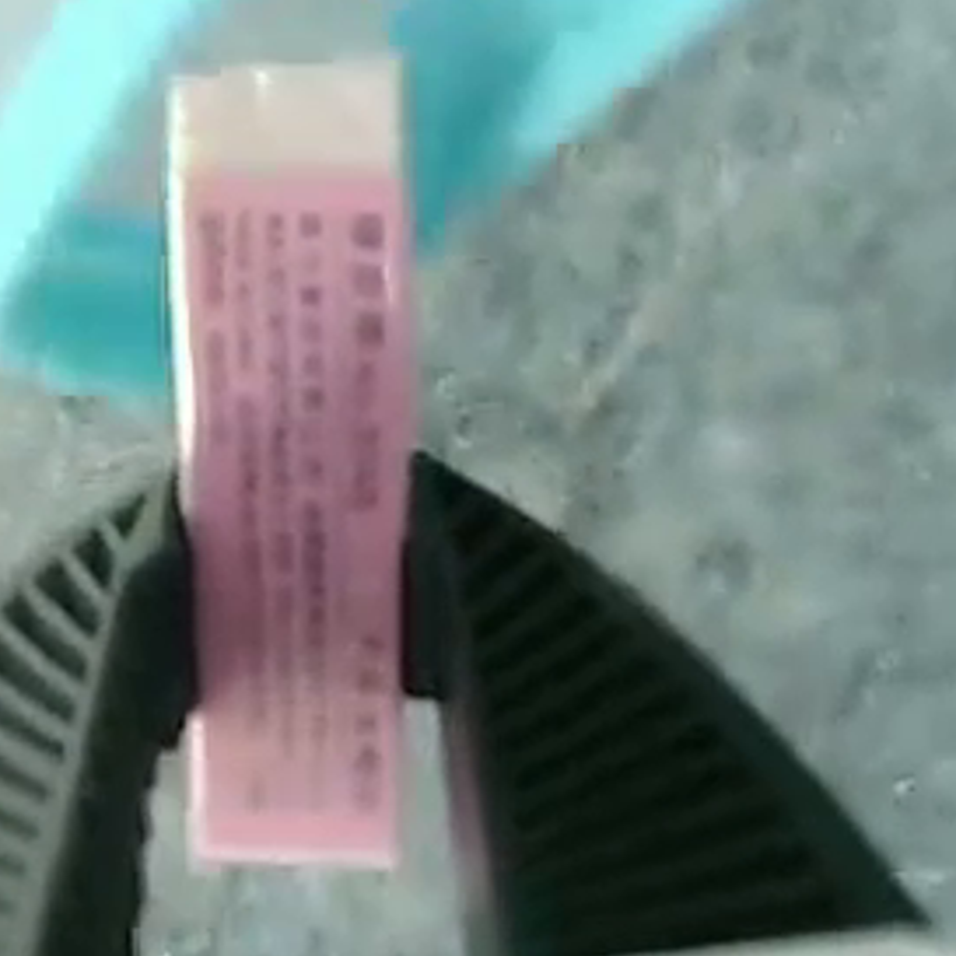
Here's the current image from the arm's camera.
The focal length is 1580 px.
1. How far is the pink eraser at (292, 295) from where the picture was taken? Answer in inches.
4.6 in
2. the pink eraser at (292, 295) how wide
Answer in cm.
1.7 cm
